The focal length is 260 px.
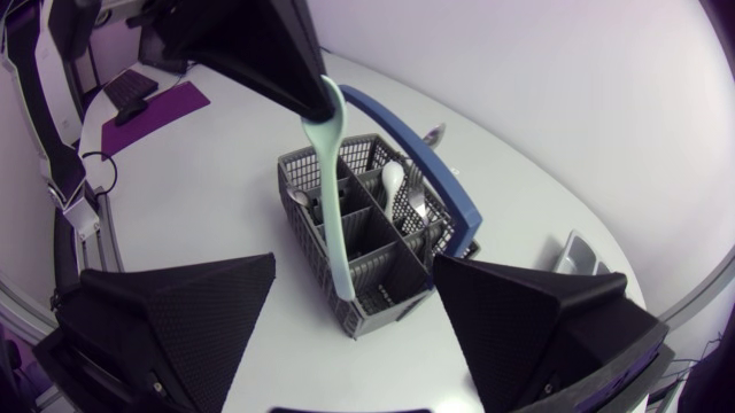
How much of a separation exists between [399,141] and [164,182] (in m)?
0.453

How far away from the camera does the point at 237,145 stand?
0.500m

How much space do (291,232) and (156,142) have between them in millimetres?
430

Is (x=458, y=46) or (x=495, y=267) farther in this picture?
(x=458, y=46)

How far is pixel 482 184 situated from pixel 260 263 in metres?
0.528

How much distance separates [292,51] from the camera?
85 mm

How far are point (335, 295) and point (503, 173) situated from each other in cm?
49.9

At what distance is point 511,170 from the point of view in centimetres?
56.9

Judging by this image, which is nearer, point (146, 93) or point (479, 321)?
point (479, 321)

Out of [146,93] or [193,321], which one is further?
[146,93]

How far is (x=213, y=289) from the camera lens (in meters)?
0.059

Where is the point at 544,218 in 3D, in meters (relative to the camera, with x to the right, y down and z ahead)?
(0.419, 0.056, 0.473)

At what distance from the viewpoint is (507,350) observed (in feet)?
0.165

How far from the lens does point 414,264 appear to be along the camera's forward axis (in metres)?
0.245

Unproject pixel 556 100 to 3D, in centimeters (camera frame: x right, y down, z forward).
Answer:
(51.4, -24.1, 49.8)

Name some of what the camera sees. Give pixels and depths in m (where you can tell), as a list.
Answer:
- white spoon (393, 177): 0.328 m
- pale green utensil (331, 195)

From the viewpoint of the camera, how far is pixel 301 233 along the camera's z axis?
12.07 inches

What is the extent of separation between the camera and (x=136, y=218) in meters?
0.343
